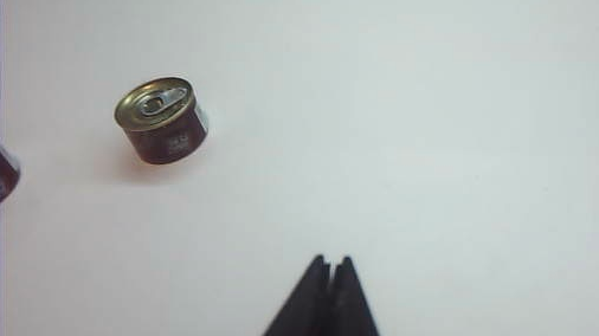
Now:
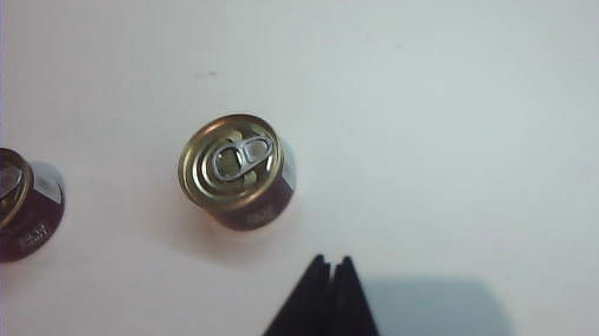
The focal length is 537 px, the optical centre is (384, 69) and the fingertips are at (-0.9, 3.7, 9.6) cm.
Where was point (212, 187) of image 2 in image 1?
[141, 118]
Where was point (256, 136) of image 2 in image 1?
[175, 88]
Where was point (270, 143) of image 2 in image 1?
[185, 91]
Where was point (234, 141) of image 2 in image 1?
[158, 94]
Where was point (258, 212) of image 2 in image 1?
[177, 137]
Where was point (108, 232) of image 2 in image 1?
[56, 184]
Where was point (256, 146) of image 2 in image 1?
[174, 93]
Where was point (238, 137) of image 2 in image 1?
[161, 91]
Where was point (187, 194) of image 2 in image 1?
[120, 123]
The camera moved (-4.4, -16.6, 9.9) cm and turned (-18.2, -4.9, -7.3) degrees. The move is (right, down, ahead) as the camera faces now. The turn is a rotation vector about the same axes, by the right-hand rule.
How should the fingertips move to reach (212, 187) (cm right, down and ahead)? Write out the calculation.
Match in image 1: (141, 118)
Lens distortion: small
With the camera's turn undone = (141, 118) rotated by (18.2, 4.9, 7.3) degrees = (195, -82)
Shift in y = -82 - 187 = -269 px
Pixels from centre = -82 - 69 = -151 px
Depth = (focal length * move down - pixels from centre * move ahead) / shift = (537 * (-16.6) - (-151) * 9.9) / (-269) = (-8914.2 - (-1494.9)) / (-269) = -7419.3 / (-269) = 27.6 cm
Right of the camera = (x - centre x) * depth / focal length = (212 - 384) * 27.6 / 537 = -8.8 cm
Down from the camera = (y - centre y) * depth / focal length = (187 - 69) * 27.6 / 537 = 6.1 cm
Offset = (right, down, depth) - fingertips = (-8.8, 6.1, 27.6) - (-0.9, 3.7, 9.6) = (-7.9, 2.4, 18.0) cm
If I closed now, would that point be between the fingertips? no
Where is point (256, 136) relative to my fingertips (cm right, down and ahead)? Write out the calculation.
Match in image 1: (175, 88)
Lens distortion: small
With the camera's turn undone = (175, 88) rotated by (18.2, 4.9, 7.3) degrees = (228, -109)
Shift in y = -109 - 136 = -245 px
Pixels from centre = -109 - 69 = -178 px
Depth = (focal length * move down - pixels from centre * move ahead) / shift = (537 * (-16.6) - (-178) * 9.9) / (-245) = (-8914.2 - (-1762.2)) / (-245) = -7152 / (-245) = 29.2 cm
Right of the camera = (x - centre x) * depth / focal length = (256 - 384) * 29.2 / 537 = -7.0 cm
Down from the camera = (y - centre y) * depth / focal length = (136 - 69) * 29.2 / 537 = 3.6 cm
Offset = (right, down, depth) - fingertips = (-7.0, 3.6, 29.2) - (-0.9, 3.7, 9.6) = (-6.1, -0.1, 19.6) cm
If I closed now, would that point be between the fingertips? no
